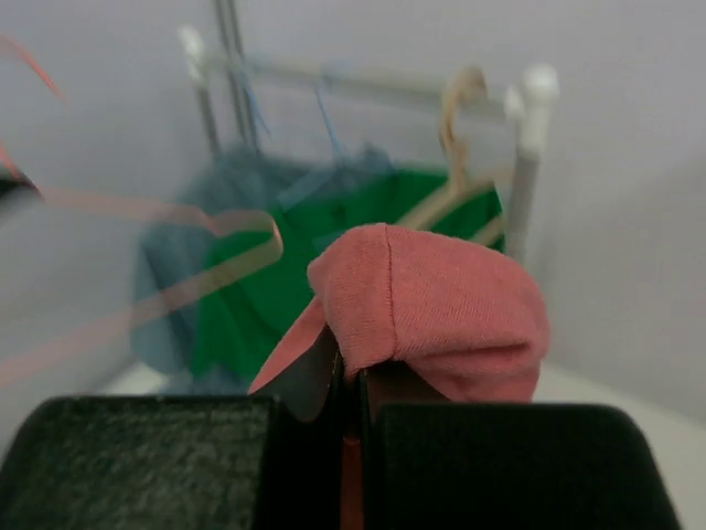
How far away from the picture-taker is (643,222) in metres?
0.590

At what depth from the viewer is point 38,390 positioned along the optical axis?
689mm

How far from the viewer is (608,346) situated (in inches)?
27.92

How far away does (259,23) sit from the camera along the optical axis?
766 millimetres

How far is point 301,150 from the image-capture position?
0.864 m

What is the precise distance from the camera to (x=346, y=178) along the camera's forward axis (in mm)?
678

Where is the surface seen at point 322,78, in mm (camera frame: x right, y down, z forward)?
(-40, -213, 485)

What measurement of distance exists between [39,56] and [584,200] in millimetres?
765

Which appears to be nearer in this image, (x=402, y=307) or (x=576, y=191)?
(x=402, y=307)

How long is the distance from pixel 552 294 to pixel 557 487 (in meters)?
0.758

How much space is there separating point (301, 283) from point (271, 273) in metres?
0.047

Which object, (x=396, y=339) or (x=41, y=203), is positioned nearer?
(x=396, y=339)

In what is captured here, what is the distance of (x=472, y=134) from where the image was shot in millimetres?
661

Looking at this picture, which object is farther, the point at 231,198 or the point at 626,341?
the point at 626,341

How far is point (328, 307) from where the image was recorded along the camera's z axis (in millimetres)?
109

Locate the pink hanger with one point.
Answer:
(221,271)

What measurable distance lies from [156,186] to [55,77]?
220 millimetres

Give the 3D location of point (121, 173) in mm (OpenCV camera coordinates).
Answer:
(-386, -154, 700)
